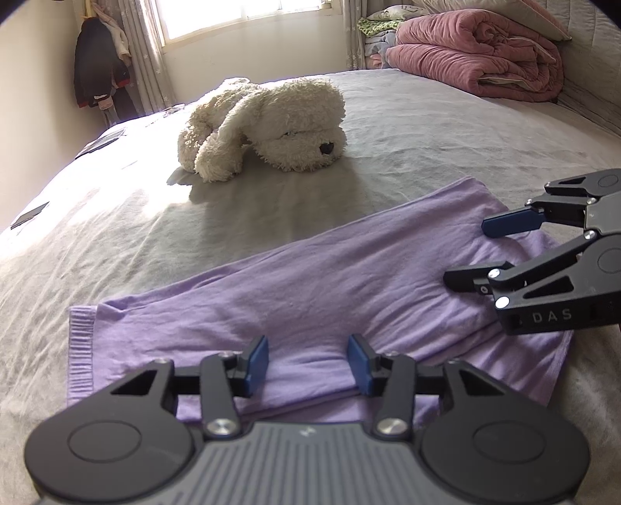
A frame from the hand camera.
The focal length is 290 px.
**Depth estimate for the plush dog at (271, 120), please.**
From the lens, the plush dog at (271, 120) is about 29.2 cm away.

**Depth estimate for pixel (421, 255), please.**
From the lens, pixel (421, 255) is about 19.3 cm away.

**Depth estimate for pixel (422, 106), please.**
From the lens, pixel (422, 106) is about 52.0 cm away.

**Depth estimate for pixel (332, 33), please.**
From the lens, pixel (332, 33) is about 164.2 cm away.

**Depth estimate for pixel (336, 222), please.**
From the lens, pixel (336, 222) is about 24.5 cm away.

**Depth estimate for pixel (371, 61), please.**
From the lens, pixel (371, 61) is about 157.3 cm away.

